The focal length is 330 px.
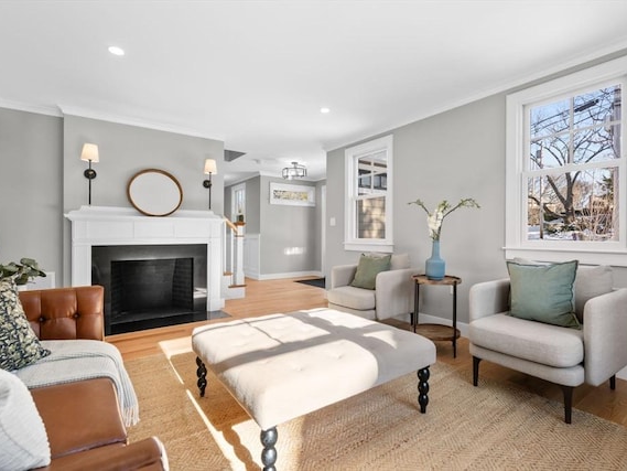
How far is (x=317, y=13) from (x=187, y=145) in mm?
2928

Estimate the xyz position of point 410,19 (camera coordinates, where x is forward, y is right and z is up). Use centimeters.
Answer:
(217, 65, 143)

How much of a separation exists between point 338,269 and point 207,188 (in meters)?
2.18

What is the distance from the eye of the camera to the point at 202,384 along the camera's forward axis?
2.13 metres

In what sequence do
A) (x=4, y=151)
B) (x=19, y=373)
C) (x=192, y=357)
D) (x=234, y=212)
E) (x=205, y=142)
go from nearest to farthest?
(x=19, y=373) → (x=192, y=357) → (x=4, y=151) → (x=205, y=142) → (x=234, y=212)

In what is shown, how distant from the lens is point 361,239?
4753mm

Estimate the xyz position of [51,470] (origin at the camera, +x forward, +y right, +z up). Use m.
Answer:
(0.79, -0.60, -0.54)

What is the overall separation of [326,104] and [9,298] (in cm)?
307

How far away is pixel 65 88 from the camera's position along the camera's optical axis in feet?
10.9

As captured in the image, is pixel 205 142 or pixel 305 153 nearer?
pixel 205 142

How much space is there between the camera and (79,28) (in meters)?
2.36

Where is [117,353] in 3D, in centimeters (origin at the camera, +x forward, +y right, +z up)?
(182, -104, -63)

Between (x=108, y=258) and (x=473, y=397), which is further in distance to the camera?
(x=108, y=258)

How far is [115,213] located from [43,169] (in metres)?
0.85

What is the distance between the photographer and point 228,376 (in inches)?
59.5

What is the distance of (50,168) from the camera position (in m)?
3.91

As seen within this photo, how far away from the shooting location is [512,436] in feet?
5.45

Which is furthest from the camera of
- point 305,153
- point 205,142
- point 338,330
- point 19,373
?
point 305,153

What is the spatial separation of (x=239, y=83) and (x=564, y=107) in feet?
9.45

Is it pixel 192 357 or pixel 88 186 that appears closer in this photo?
pixel 192 357

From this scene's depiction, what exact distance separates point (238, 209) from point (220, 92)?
5409 millimetres

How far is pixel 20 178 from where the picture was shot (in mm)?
3759

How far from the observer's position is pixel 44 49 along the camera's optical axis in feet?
8.64
